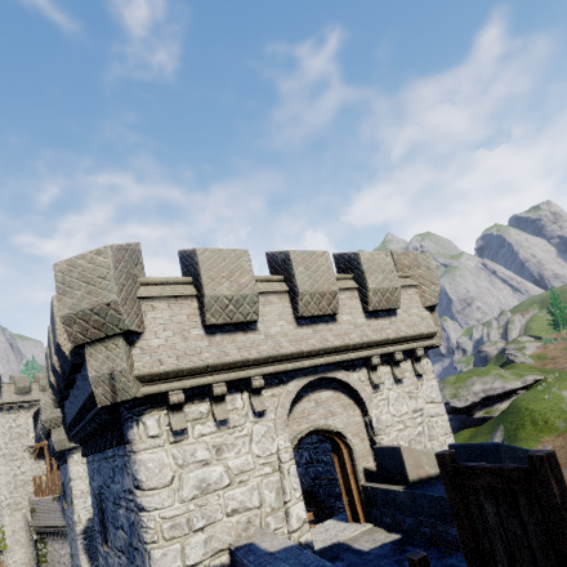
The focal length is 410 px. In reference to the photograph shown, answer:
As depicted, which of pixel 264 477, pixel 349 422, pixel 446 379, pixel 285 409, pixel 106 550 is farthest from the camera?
pixel 446 379

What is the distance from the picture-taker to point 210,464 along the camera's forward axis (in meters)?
8.95

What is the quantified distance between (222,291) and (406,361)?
6.88m

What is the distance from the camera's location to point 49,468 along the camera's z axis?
43.0 m

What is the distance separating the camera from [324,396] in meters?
11.5

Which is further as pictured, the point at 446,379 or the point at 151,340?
the point at 446,379

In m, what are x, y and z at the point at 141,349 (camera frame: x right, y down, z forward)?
(-2.99, 1.45, 8.75)

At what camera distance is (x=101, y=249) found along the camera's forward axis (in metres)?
8.74

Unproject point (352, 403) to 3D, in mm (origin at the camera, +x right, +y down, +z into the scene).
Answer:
(2045, 3607, 11777)

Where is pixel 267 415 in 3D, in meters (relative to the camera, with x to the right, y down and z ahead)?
(-0.39, 3.35, 10.05)

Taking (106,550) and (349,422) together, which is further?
(106,550)

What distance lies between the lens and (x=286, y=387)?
34.7 ft

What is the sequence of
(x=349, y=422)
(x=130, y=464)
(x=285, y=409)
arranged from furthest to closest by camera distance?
(x=349, y=422), (x=285, y=409), (x=130, y=464)

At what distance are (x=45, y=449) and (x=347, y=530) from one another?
4412 centimetres

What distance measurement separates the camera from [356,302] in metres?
12.3

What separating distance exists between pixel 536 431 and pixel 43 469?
2080 inches

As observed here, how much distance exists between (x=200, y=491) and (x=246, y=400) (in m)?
2.30

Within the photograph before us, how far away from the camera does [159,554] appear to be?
7873 millimetres

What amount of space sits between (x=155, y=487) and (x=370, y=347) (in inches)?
270

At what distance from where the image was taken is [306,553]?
6679mm

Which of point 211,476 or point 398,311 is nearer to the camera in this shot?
point 211,476

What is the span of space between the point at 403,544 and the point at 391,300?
6652mm

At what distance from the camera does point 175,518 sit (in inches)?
323
